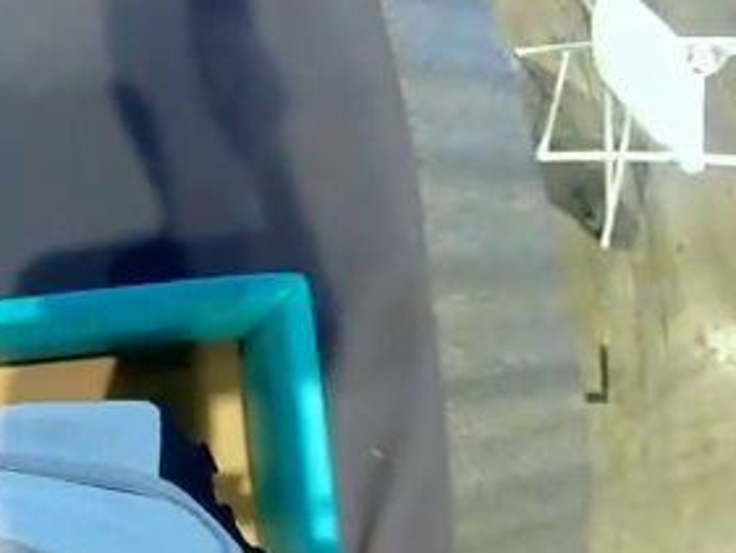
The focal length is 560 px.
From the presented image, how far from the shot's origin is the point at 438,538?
328 mm

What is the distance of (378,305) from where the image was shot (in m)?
0.346

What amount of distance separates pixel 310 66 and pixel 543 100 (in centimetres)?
129.7

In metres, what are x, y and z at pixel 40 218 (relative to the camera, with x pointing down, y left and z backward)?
(-0.041, 0.192, -0.289)

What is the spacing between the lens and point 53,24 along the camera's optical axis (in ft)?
1.046

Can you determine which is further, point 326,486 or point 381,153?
point 381,153

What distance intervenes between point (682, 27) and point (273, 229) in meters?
2.468

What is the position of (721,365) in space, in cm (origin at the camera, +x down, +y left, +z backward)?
(23.6, -120.1, -157.1)

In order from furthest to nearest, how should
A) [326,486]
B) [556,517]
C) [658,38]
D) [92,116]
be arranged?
[658,38], [556,517], [92,116], [326,486]

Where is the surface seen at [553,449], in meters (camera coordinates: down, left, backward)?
(0.118, -0.137, -0.370)

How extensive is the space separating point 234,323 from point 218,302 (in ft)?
0.182

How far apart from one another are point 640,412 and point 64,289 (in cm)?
150.1

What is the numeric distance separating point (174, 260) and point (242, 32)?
0.575 feet

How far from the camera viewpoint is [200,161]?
1.081 feet

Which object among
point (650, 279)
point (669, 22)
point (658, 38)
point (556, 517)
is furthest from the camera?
point (669, 22)

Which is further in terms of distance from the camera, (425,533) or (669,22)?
(669,22)

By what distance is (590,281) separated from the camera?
4.620 ft

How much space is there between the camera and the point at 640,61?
3.433 ft

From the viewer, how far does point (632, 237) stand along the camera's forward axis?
1.505 m

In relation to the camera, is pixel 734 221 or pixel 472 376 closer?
pixel 472 376

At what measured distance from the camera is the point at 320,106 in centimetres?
36.6

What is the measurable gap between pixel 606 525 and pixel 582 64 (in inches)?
53.16

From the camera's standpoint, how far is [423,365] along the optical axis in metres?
0.348
